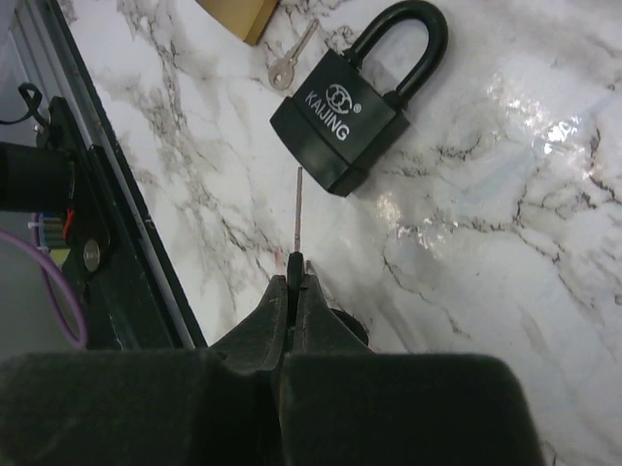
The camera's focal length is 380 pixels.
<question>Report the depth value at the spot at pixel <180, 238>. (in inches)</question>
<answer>11.2 inches</answer>
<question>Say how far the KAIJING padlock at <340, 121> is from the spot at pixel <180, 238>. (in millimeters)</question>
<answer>168 millimeters</answer>
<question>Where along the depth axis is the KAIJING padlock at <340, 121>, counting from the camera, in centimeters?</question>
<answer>17.3 centimeters</answer>
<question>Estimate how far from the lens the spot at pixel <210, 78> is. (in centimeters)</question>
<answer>26.5 centimeters</answer>
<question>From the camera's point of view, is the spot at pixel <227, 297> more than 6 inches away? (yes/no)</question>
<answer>Yes</answer>
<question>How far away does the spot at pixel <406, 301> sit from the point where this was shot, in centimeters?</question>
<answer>18.2 centimeters</answer>
